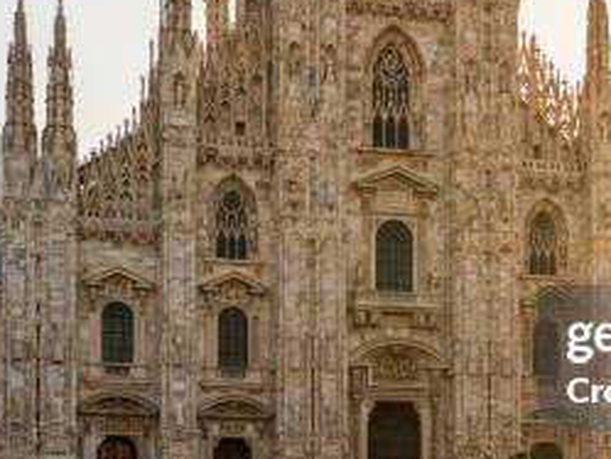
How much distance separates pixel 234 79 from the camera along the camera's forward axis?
65.0m

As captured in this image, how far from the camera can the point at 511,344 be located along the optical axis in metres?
66.0

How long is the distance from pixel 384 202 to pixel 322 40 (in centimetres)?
631

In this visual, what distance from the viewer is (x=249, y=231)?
64402 millimetres

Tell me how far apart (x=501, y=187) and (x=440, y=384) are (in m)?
7.52

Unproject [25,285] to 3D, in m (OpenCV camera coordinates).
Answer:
(-9.23, 1.86, 60.57)

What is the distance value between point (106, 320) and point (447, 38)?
16.4 metres

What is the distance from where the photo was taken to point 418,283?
6612 cm

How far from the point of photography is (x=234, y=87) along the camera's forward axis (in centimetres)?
6501

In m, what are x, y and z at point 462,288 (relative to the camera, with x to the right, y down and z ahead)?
(5.68, 2.13, 65.41)

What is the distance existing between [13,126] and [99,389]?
30.6 feet

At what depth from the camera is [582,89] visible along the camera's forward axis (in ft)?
227

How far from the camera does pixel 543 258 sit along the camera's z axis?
6816 cm

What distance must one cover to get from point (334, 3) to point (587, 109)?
1088 centimetres

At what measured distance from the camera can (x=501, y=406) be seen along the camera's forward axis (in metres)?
65.8

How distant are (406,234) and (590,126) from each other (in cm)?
835

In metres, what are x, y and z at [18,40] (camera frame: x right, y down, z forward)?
(-9.77, -6.45, 62.27)

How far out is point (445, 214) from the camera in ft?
218
